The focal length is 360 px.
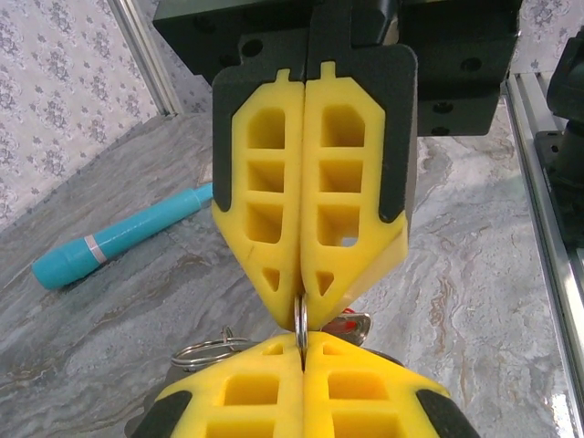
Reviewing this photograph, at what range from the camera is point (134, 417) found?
28.4 cm

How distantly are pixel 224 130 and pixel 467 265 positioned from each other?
30.2cm

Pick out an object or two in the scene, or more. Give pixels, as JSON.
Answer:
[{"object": "keyring", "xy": [301, 321]}]

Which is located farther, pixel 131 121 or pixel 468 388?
pixel 131 121

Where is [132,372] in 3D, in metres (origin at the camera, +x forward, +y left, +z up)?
(0.316, 0.146, -0.136)

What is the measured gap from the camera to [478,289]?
30.9 centimetres

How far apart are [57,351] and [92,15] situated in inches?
25.55

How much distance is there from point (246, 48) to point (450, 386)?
0.260 metres

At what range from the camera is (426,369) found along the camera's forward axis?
10.49 inches

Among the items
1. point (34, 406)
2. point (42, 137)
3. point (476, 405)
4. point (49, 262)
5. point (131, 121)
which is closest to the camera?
point (476, 405)

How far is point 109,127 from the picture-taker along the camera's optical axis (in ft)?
2.415

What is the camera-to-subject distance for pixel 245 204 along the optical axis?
0.095 meters

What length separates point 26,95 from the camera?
58.7 centimetres

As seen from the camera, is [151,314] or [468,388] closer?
[468,388]

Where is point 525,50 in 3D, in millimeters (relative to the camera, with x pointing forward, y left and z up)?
(580, -375, 277)

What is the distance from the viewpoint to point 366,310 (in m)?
0.316

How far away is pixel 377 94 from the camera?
0.083m

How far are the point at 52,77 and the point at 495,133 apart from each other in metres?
0.728
